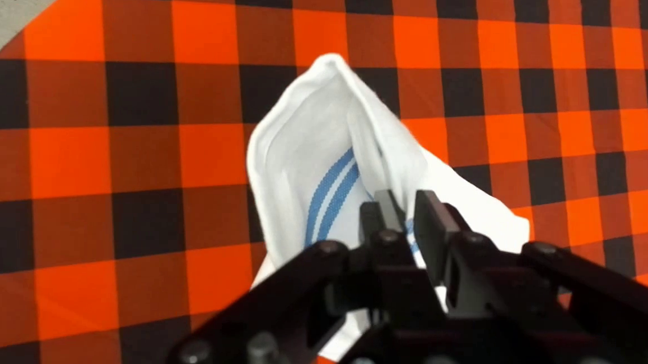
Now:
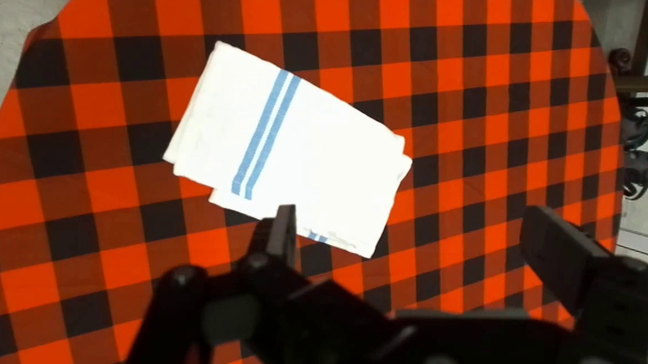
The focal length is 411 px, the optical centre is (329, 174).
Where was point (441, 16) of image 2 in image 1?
[557, 55]
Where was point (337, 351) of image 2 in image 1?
on the gripper
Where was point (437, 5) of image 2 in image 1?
[551, 40]
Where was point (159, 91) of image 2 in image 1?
[168, 143]
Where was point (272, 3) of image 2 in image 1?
[337, 27]
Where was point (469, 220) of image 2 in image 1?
hidden
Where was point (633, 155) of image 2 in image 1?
out of view
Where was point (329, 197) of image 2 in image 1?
hidden
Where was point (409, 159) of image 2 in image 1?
hidden
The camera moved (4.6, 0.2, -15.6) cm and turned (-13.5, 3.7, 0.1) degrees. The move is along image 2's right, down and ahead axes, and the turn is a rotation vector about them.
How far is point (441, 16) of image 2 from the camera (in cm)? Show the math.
In image 1: (557, 55)
Lens distortion: small
Corrected for the turn = (557, 55) rotated by (13.5, -3.7, -0.1) degrees = (544, -54)
Disparity in x = 544 - 441 = 103 px
Pixels from centre = 544 - 329 = 215 px
Depth = (focal length × move right - pixels from centre × move ahead) / disparity = (411 × 4.6 - 215 × (-15.6)) / 103 = (1890.6 - (-3354)) / 103 = 5244.6 / 103 = 50.9 cm
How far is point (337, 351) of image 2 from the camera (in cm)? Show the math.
In image 1: it moves with the camera, so can't triangulate
Estimated depth ≈ 8.3 cm
